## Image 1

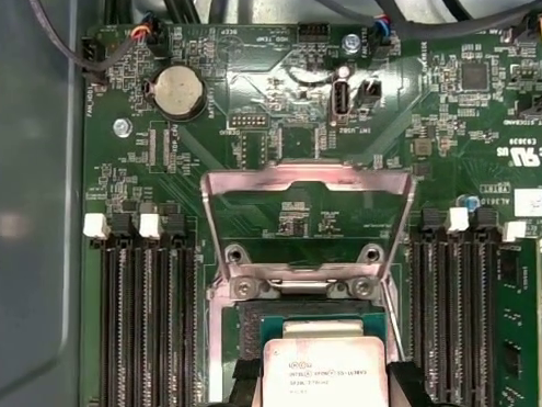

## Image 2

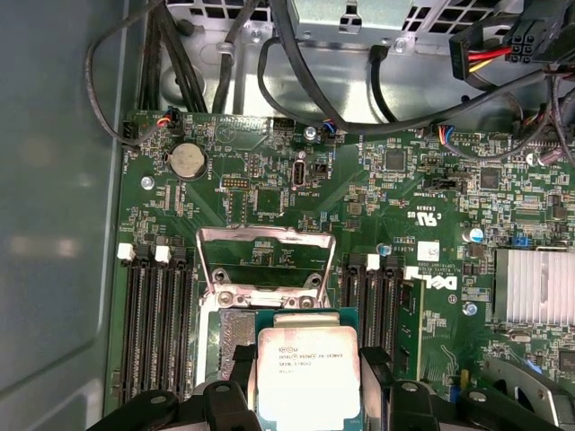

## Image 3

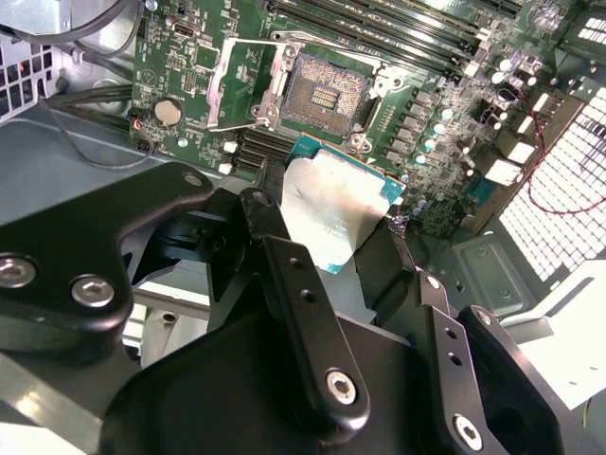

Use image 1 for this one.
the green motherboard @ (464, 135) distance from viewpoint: 17 cm.
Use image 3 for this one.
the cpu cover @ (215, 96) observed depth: 23 cm.
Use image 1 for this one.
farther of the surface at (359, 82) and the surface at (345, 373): The surface at (359, 82).
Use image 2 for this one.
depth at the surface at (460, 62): 18 cm.
